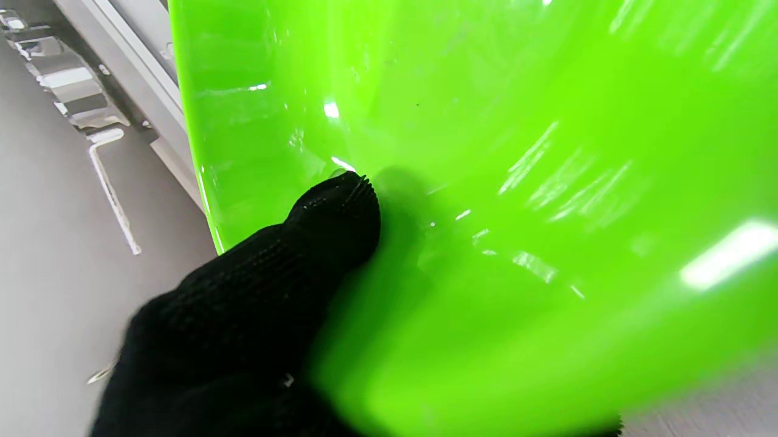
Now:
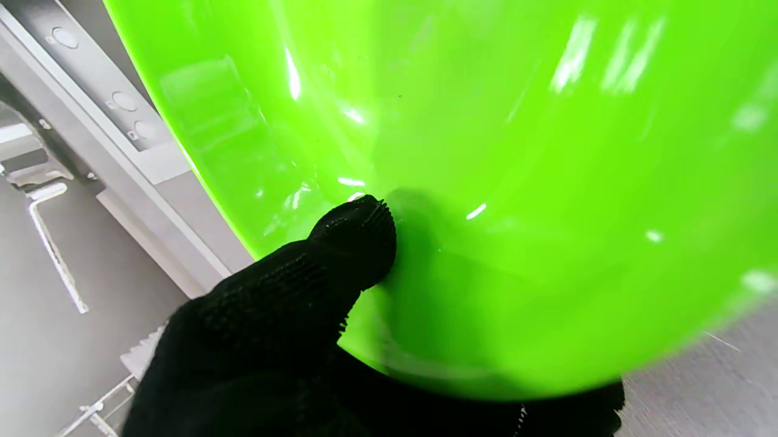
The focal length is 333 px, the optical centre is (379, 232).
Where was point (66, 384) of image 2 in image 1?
[120, 318]
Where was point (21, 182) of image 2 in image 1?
[82, 124]
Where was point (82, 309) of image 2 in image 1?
[136, 251]
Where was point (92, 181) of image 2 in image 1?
[146, 129]
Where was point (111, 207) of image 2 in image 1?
[164, 156]
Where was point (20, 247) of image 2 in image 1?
[81, 186]
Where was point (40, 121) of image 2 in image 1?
[100, 66]
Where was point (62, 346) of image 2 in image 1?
[117, 283]
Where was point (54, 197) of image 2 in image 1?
[112, 142]
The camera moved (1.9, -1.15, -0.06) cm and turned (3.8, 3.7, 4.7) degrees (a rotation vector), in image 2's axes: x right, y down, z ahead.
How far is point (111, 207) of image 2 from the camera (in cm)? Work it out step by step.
Same point in image 1: (164, 156)
Lens distortion: small
With the camera's turn undone = (164, 156) rotated by (-3.8, -3.7, -4.7) degrees = (130, 195)
Shift in x = 130 − 111 = 19 px
Pixels from centre = 130 − 379 = -249 px
Depth = (focal length × move right − pixels from centre × move ahead) / shift = (333 × 1.9 − (-249) × (-0.06)) / 19 = (632.7 − 14.94) / 19 = 617.76 / 19 = 32.5 cm
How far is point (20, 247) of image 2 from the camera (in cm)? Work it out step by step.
Same point in image 1: (81, 186)
Lens distortion: too large to triangulate
Depth ≈ 27.3 cm
